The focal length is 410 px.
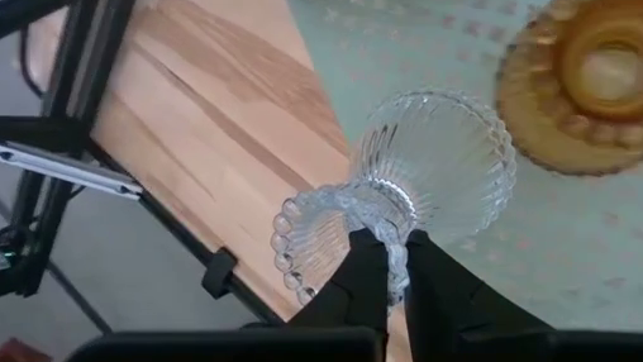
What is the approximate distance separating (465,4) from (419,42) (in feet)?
0.083

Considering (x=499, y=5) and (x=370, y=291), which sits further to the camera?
(x=499, y=5)

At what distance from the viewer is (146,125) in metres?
0.513

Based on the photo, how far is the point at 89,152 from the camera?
565 mm

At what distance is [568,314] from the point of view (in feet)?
0.550

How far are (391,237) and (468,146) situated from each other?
69 millimetres

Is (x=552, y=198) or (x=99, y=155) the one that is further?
(x=99, y=155)

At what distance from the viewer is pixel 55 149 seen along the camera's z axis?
53.5cm

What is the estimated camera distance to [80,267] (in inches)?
74.49

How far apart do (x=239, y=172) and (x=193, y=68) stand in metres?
0.128

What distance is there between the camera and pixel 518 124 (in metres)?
0.159

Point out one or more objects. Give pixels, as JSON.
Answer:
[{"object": "clear glass holder", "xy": [418, 189]}, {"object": "amber holder", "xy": [618, 62]}]

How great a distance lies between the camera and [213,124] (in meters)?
0.460

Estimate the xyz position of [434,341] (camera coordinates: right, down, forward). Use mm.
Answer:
(20, 27, 69)

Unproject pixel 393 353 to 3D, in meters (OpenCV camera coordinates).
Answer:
(0.069, 0.165, 0.388)

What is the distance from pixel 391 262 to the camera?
8.7 centimetres

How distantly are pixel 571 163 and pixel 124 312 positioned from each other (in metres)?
1.904

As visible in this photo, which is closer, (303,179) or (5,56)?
(303,179)
